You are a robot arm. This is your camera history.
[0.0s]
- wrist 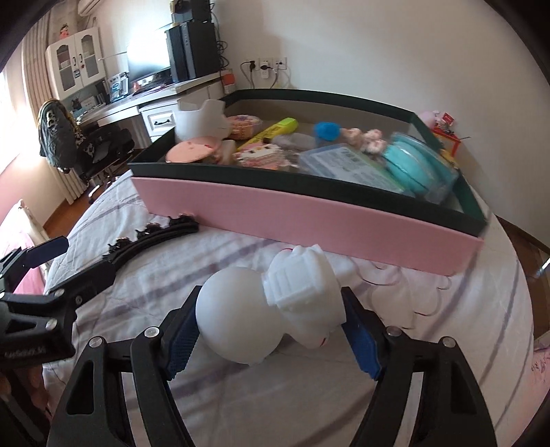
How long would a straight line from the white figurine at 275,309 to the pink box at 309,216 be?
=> 6.5 centimetres.
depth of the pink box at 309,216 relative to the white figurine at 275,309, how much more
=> 4.5 centimetres.
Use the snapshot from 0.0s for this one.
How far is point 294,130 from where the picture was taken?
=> 27.3 centimetres.
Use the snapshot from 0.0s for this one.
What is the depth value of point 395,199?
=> 9.9 centimetres.
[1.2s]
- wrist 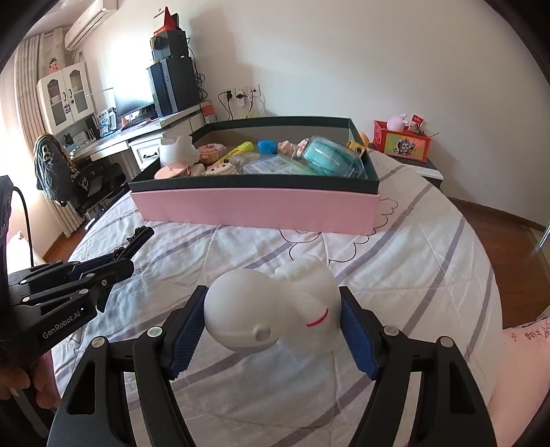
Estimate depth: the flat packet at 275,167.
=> 23.3 centimetres.
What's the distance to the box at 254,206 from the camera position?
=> 19.8 centimetres.
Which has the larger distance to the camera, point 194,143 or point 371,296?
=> Point 194,143.
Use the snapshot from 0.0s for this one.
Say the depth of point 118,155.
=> 125.7 centimetres.
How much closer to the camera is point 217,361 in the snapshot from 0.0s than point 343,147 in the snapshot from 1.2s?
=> 8.5 centimetres.
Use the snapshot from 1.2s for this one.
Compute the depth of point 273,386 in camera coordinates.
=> 10.5 centimetres.
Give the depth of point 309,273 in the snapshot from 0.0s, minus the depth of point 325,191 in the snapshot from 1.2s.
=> -9.3 centimetres.
